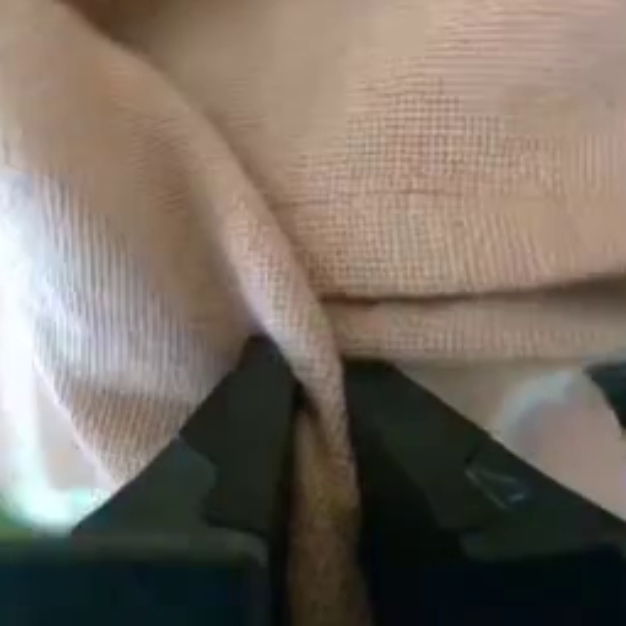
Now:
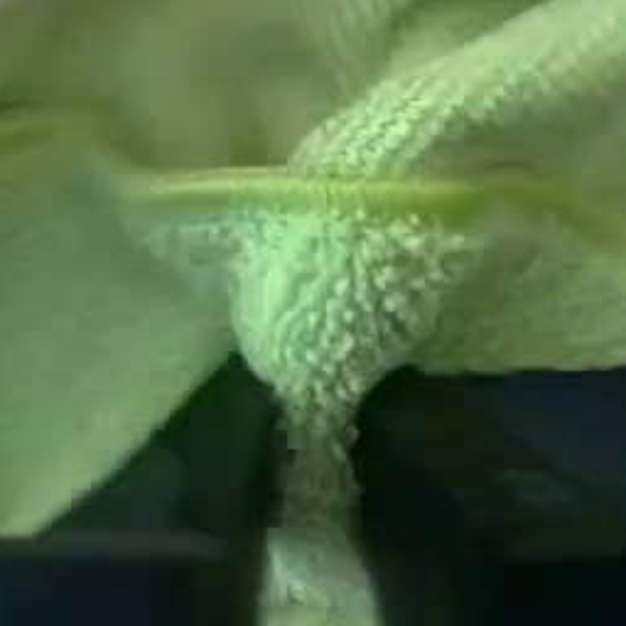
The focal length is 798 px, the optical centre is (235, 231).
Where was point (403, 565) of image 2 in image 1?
on the gripper
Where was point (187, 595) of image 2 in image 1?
on the gripper
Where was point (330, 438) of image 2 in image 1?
moved
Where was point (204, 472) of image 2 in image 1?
on the gripper
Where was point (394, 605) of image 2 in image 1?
on the gripper
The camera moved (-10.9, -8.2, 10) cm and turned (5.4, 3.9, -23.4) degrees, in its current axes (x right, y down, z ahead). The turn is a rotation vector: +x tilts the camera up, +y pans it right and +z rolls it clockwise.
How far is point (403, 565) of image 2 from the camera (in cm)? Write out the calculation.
In image 1: it moves with the camera, so can't triangulate
Estimated depth ~ 7.8 cm
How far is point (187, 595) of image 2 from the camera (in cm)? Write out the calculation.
In image 1: it moves with the camera, so can't triangulate
Estimated depth ~ 3.7 cm
